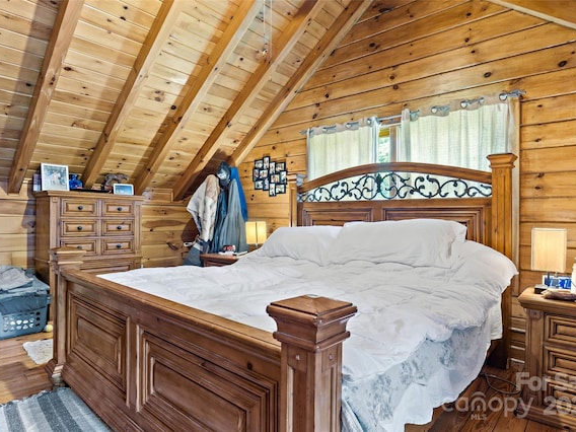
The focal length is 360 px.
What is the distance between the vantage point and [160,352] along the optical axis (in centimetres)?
147

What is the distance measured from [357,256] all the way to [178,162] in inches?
102

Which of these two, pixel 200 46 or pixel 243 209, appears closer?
pixel 200 46

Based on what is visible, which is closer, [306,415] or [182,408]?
[306,415]

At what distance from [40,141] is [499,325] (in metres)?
3.91

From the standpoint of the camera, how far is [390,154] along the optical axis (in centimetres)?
330

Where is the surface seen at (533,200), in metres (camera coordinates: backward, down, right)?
(-2.54, -0.11, 1.74)

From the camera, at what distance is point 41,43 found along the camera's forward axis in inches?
104

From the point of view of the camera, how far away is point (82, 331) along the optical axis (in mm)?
2119

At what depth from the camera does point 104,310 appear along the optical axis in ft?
6.14

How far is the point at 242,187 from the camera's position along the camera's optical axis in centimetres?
466

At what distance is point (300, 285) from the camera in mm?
2065

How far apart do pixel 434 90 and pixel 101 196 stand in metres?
3.32

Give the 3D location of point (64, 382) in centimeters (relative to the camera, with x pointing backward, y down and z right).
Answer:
(-224, 101, -135)

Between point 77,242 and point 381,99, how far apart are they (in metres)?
3.23

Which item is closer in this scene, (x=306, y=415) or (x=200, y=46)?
(x=306, y=415)

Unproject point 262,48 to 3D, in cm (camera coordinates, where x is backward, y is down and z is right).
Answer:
(-351, -161, -25)

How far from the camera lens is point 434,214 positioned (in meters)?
2.84

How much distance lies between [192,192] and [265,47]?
216 centimetres

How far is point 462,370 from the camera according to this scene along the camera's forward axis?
1.52m

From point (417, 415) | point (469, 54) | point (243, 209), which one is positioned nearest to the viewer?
point (417, 415)

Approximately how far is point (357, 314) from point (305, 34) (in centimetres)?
303

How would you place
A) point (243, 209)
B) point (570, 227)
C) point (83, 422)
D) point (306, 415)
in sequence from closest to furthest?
point (306, 415) → point (83, 422) → point (570, 227) → point (243, 209)
